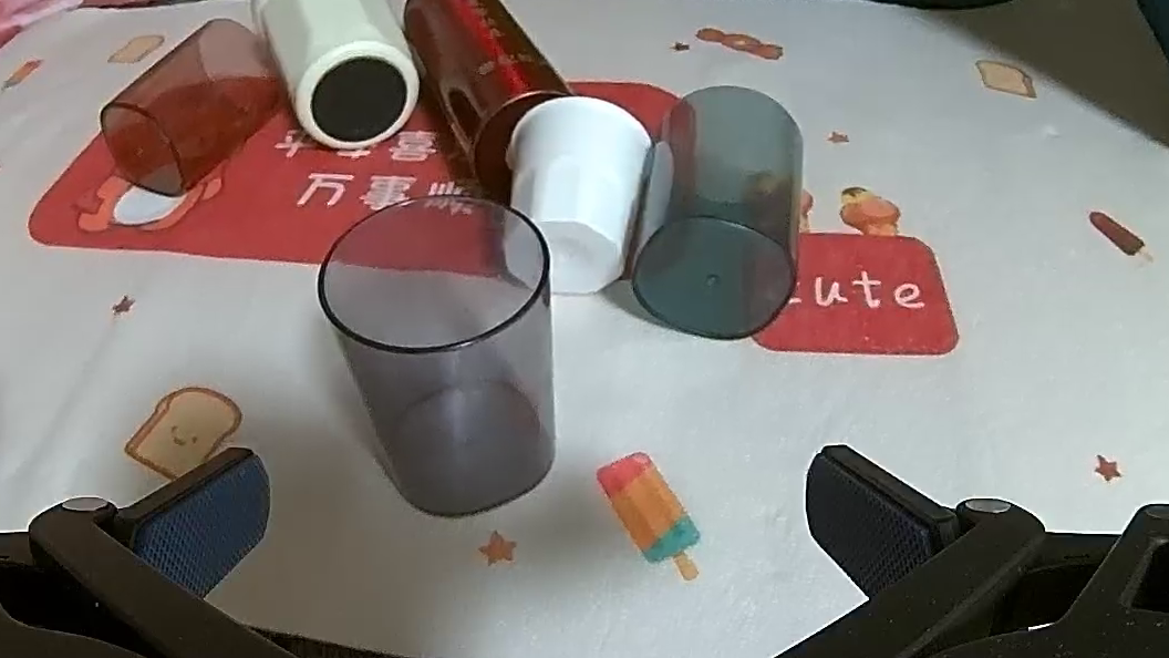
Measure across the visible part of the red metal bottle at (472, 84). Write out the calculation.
Physical size: about 6.0 cm
Edge pixels: (439, 110), (531, 40)
Size in pixels = sqrt((531 - 439)^2 + (110 - 40)^2) = 116 px
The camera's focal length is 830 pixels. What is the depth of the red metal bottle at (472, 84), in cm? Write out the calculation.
Depth = focal length * physical size / size in pixels = 830 * 6.0 / 116 = 42.9 cm
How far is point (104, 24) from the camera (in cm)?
64.0
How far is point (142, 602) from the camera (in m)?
0.068
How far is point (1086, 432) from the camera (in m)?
0.277
